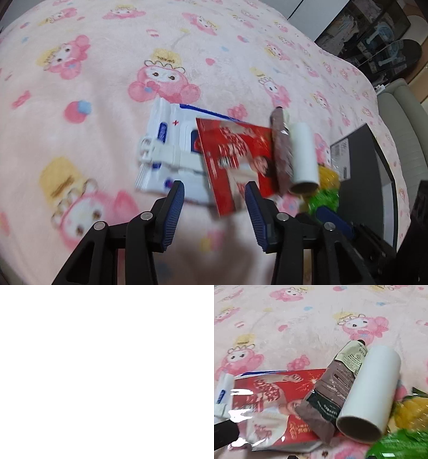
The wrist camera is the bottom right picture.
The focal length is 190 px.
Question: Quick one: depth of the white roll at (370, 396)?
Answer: roughly 15.6 cm

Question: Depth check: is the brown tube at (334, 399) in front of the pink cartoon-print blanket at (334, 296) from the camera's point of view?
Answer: yes

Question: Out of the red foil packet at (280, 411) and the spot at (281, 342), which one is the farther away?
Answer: the spot at (281, 342)

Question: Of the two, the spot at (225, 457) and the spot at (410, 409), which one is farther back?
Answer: the spot at (225, 457)

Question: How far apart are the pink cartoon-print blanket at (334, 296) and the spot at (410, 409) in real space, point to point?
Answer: roughly 30.4 cm

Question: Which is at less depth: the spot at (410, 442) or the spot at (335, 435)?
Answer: the spot at (410, 442)

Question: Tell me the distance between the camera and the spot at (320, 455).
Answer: roughly 15.9 cm

